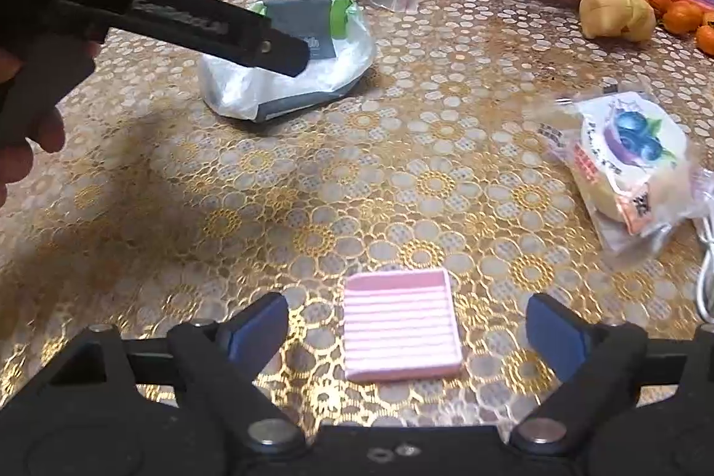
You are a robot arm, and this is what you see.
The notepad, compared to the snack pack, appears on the left side in the image.
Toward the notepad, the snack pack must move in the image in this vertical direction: down.
